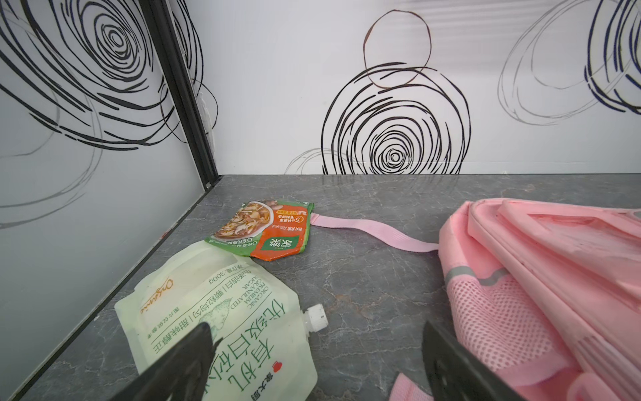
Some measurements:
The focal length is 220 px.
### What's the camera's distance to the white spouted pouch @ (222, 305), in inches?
9.0 in

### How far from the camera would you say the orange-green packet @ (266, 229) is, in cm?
31.1 cm

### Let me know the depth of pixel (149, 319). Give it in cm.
21.9 cm

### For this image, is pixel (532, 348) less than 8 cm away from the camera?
no

